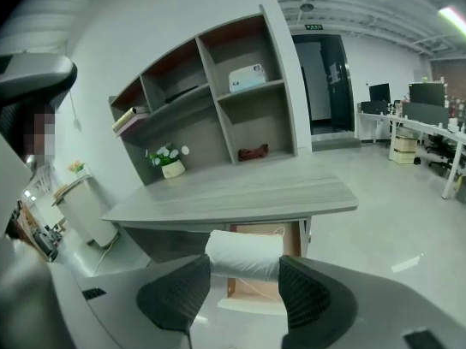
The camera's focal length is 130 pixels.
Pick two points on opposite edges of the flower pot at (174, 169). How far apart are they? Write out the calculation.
True span ≈ 11.5 cm
Edges: (163, 173), (184, 165)
Span in pixels = √((184 − 163)² + (173 − 165)²) = 22 px
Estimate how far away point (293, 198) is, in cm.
23.9
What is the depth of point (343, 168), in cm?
164.1
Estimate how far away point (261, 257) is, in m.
0.092
